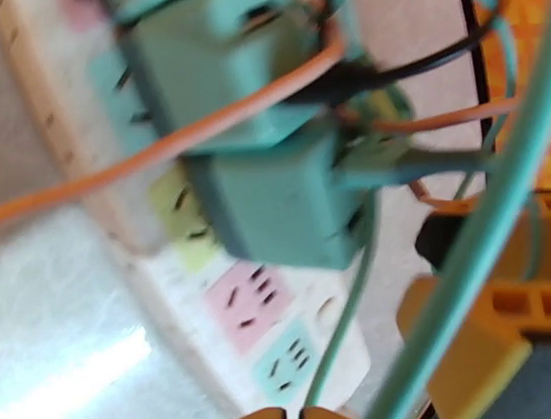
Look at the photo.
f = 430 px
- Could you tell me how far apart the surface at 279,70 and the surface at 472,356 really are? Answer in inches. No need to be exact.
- approx. 3 inches
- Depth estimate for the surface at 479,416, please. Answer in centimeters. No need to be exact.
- approx. 8 centimeters
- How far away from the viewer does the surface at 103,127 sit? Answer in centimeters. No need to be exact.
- approx. 11 centimeters
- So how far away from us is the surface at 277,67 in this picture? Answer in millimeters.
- approx. 92 millimeters
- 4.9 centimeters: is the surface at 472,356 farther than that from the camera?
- yep
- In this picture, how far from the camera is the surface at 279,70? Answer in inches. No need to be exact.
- approx. 4 inches
